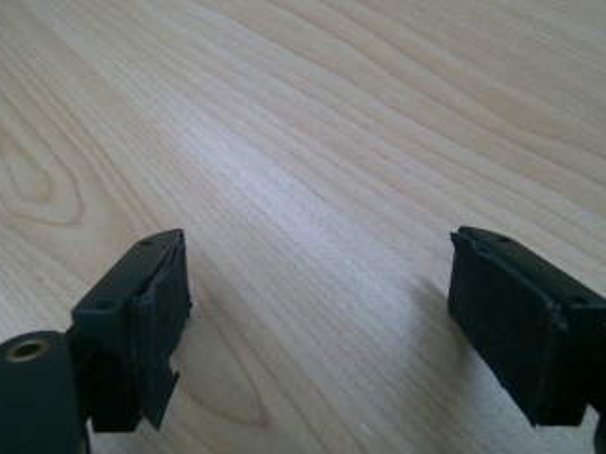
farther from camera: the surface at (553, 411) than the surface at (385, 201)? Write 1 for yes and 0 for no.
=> 0
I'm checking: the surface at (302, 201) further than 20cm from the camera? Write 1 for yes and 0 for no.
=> 0
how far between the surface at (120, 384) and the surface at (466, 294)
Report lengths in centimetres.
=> 6.7
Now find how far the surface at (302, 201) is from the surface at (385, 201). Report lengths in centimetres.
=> 2.5
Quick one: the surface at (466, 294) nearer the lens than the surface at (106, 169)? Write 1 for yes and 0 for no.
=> 1
